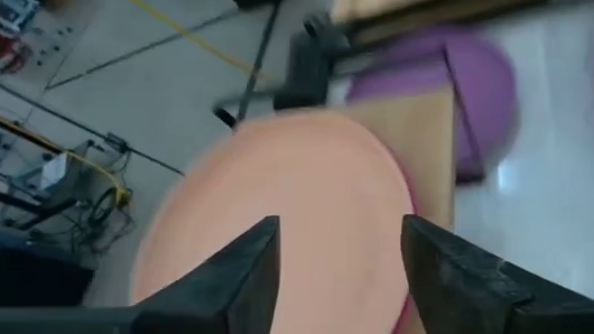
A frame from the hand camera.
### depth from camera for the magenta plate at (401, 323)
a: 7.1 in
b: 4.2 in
a

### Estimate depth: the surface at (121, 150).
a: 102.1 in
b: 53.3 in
a

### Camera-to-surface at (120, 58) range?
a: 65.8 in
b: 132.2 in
b

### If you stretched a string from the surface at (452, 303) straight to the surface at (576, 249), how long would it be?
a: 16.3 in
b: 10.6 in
b

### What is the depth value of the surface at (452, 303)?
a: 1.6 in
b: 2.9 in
b

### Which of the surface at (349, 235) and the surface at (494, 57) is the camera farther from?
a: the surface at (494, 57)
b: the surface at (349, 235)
a

